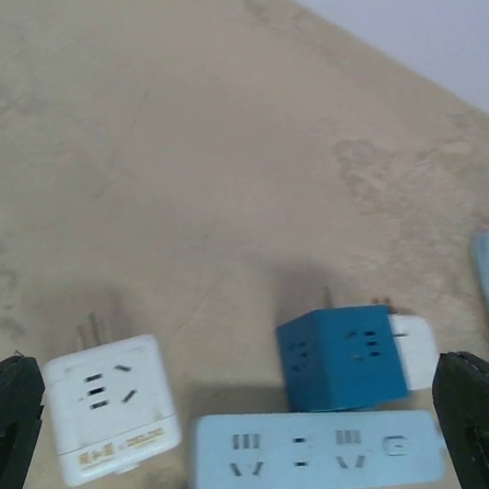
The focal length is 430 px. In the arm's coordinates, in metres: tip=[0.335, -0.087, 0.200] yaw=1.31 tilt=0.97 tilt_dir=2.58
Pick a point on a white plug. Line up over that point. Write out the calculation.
White plug: pixel (106, 390)
Spot straight below the gripper: (133, 411)
Offset right in the image ≈ -0.014 m
Offset up in the image ≈ 0.009 m
Image right, in the arm's axes = (cos(yaw), sin(yaw)) = (cos(1.31), sin(1.31)) = (0.258, 0.966)
Image up, in the arm's axes = (-sin(yaw), cos(yaw)) = (-0.966, 0.258)
Move = offset right × image right + offset up × image up = -0.014 × (0.258, 0.966) + 0.009 × (-0.966, 0.258) = (-0.012, -0.011) m
Goal = tip + move = (0.335, -0.087) + (-0.012, -0.011) = (0.323, -0.098) m
Length of the move = √((-0.012)² + (-0.011)²) = 0.016 m
Lined up to begin with (within 0.02 m)? 0.016 < 0.02, so yes
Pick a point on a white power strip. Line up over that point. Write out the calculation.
White power strip: pixel (326, 450)
Spot straight below the gripper: (133, 411)
Offset right in the image ≈ 0.123 m
Offset up in the image ≈ -0.019 m
Image right, in the arm's axes = (cos(yaw), sin(yaw)) = (cos(1.31), sin(1.31)) = (0.258, 0.966)
Image up, in the arm's axes = (-sin(yaw), cos(yaw)) = (-0.966, 0.258)
Move = offset right × image right + offset up × image up = 0.123 × (0.258, 0.966) + (-0.019) × (-0.966, 0.258) = (0.050, 0.114) m
Goal = tip + move = (0.335, -0.087) + (0.050, 0.114) = (0.385, 0.027) m
Length of the move = √(0.050² + 0.114²) = 0.124 m
Lined up to begin with (within 0.02 m)? 0.124 ≥ 0.02, so no
